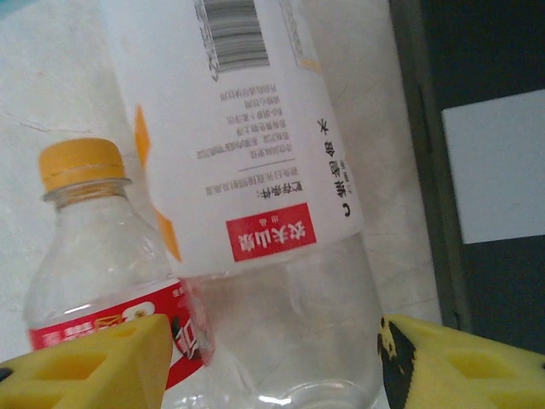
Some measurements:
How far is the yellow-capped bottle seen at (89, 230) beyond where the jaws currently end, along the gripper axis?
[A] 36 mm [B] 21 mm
[A]

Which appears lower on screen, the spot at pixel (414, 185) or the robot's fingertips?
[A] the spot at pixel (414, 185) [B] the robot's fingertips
[B]

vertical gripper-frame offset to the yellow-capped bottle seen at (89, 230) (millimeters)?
Up by 11 mm.

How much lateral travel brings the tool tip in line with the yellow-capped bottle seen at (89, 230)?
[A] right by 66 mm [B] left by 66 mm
[B]

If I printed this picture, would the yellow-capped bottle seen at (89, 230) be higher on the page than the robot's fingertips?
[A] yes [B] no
[A]

